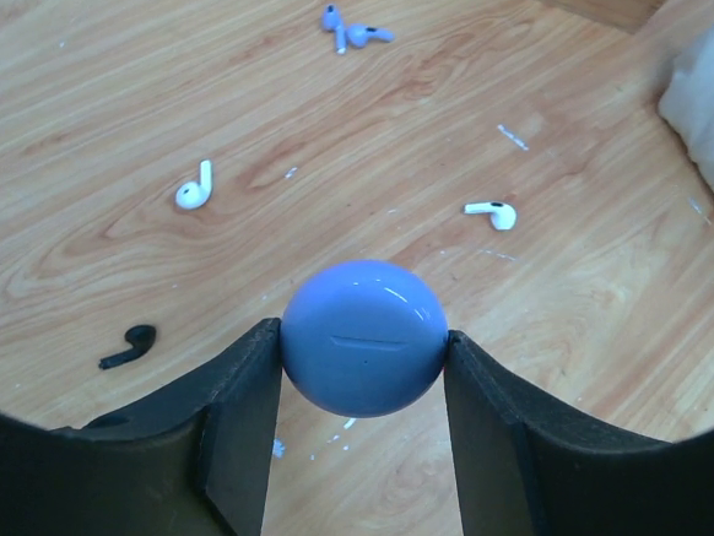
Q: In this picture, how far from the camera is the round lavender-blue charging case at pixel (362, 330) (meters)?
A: Roughly 0.128 m
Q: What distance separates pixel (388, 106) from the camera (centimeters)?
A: Roughly 32.5 cm
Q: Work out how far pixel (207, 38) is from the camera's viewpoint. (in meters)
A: Roughly 0.319 m
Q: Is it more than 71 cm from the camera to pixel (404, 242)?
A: Nope
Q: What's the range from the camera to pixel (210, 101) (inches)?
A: Roughly 12.0 in
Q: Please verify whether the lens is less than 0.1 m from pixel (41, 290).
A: Nope
